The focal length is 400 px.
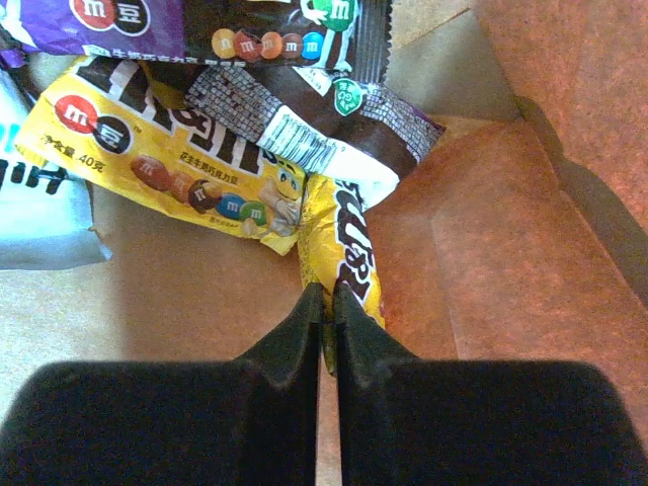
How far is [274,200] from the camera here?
0.168 metres

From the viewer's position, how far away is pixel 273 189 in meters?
0.168

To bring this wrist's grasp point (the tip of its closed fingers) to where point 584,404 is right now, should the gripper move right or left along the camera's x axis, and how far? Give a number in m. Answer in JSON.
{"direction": "right", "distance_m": 0.022}

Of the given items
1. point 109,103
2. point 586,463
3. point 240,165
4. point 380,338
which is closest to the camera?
point 586,463

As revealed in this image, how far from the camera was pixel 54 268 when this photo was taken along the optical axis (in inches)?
5.54

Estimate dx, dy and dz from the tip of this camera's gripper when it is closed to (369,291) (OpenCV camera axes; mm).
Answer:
(16, 0, 2)

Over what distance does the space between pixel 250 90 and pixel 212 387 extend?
0.139 meters

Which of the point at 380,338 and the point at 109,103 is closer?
the point at 380,338

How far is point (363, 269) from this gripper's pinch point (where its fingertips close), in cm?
1.7

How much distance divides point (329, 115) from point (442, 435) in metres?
0.148

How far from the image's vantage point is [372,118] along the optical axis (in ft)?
0.545

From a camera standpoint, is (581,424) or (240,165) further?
(240,165)

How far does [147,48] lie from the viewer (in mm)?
120

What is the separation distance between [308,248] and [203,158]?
5.3cm

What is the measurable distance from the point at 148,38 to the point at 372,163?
0.093 meters

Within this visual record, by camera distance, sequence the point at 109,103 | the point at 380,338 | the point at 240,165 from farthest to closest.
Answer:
1. the point at 240,165
2. the point at 109,103
3. the point at 380,338

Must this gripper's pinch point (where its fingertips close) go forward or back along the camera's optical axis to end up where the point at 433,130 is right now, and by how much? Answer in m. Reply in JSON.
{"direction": "forward", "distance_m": 0.034}

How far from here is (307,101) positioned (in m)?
0.157

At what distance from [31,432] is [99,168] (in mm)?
116

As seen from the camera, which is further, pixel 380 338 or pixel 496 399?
pixel 380 338

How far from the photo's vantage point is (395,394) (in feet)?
0.107

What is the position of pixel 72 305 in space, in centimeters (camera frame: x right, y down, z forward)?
(-9.7, 2.1, 14.7)

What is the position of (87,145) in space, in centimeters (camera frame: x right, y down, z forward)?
(-7.7, -3.3, 12.5)

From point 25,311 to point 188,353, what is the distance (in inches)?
2.51

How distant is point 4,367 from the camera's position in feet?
0.447

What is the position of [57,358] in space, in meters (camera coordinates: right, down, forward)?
(-0.102, 0.041, 0.147)

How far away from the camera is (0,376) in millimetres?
136
